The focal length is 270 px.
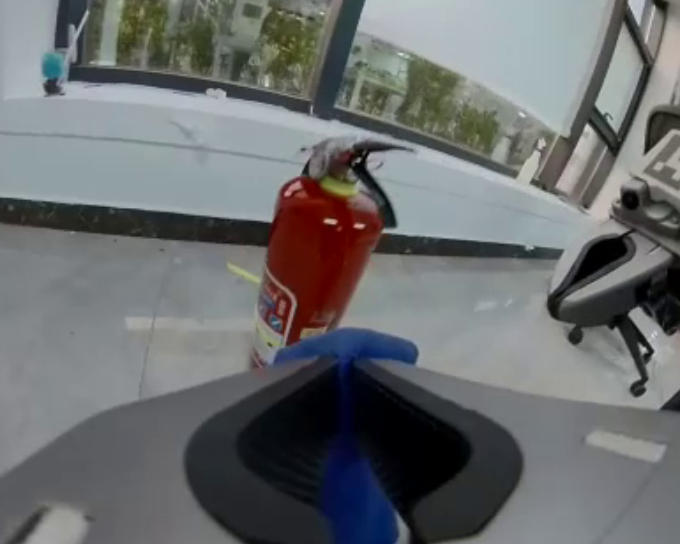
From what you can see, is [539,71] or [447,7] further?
[539,71]

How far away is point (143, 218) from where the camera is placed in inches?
25.61

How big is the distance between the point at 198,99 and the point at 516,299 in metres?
1.42

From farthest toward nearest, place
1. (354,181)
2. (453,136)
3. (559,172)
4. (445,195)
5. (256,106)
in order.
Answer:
(559,172) > (453,136) > (445,195) > (256,106) > (354,181)

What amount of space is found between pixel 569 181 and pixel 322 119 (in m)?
2.25

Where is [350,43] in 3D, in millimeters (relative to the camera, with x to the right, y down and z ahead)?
(36, -761, 693)

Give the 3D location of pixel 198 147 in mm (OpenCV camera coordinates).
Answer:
(-362, -307, 579)

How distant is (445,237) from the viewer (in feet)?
3.59

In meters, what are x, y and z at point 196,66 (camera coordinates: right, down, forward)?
(-0.517, -0.712, 0.703)

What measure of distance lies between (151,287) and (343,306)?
52.6 cm

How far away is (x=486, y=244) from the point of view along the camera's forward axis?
48.48 inches

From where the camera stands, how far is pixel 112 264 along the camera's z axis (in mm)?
579

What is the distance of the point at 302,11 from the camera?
26.30 inches

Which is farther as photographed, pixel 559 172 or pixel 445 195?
pixel 559 172

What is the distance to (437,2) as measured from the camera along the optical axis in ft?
2.28

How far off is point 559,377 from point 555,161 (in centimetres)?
154.4

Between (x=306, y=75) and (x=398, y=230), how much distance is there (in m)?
0.70

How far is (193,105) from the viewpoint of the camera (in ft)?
1.81

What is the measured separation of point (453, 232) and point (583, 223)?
4.595 ft

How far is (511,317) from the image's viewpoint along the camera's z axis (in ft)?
3.11

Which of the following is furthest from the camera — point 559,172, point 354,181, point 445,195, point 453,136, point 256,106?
point 559,172

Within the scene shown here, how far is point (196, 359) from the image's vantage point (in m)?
0.50

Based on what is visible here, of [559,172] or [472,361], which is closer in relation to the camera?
[472,361]
